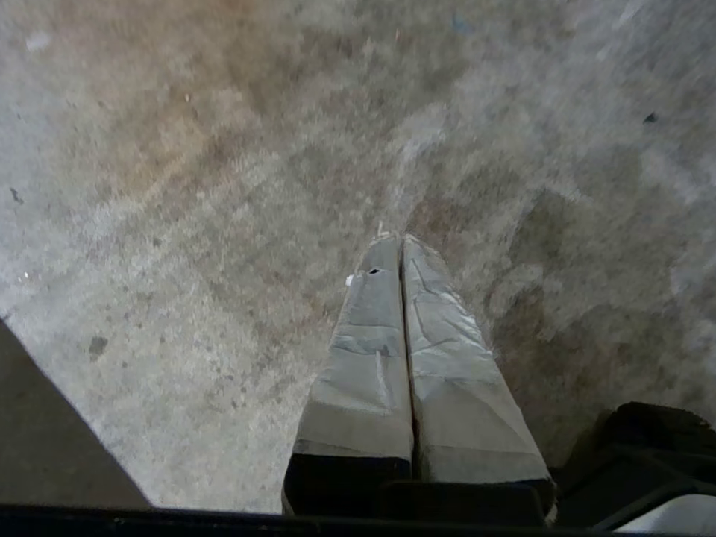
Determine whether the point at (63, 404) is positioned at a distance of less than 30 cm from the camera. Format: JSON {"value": false}
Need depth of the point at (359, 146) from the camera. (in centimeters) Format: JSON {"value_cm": 54}
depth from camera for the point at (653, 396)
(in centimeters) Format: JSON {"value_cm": 56}
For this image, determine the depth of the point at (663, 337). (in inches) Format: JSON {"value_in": 22}
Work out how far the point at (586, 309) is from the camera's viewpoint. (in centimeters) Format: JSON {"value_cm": 55}
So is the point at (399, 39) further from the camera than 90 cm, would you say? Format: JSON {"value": false}
